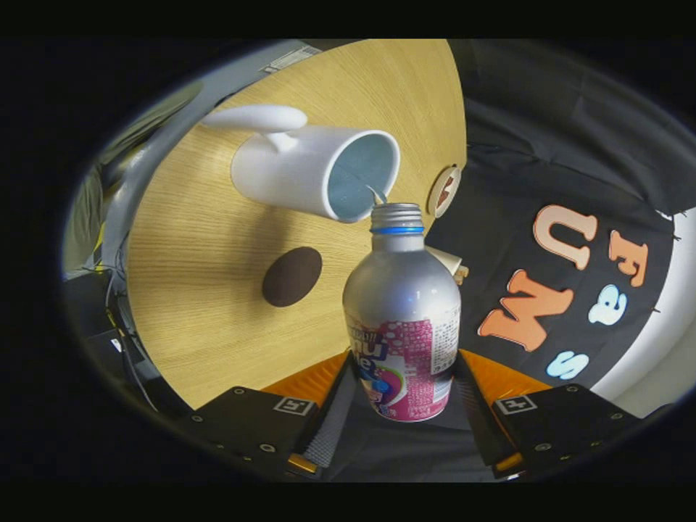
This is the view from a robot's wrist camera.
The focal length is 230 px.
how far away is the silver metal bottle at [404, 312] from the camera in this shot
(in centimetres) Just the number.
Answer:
10.3
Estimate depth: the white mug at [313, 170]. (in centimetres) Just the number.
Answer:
12.7
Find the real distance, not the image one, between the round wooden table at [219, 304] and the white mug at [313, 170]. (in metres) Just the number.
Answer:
0.166
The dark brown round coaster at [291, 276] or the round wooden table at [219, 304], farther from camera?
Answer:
dark brown round coaster
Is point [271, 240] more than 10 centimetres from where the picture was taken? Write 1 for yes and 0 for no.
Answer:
1
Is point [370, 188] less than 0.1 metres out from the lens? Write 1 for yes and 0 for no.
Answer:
0
